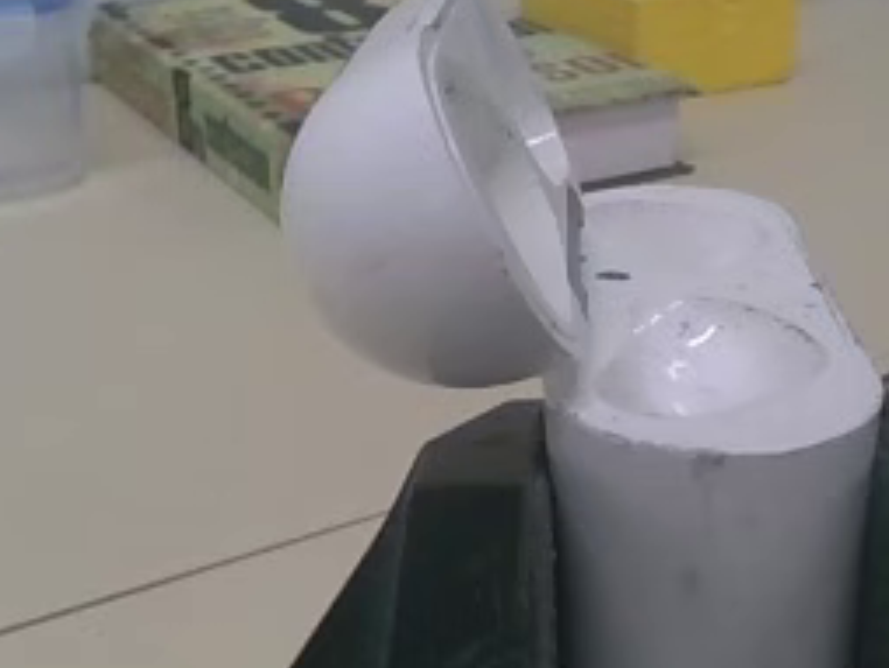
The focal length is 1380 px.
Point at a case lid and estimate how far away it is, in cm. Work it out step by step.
Pixel: (432, 215)
Edge pixels: (358, 54), (520, 380)
Apparent size = √((520 - 358)² + (380 - 54)²) = 364 px
Physical size ≈ 2.1 cm
Distance = focal length · physical size / apparent size = 1380 · 2.1 / 364 = 8.0 cm
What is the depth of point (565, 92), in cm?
51.4
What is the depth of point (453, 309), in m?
0.080
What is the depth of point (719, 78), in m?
0.640
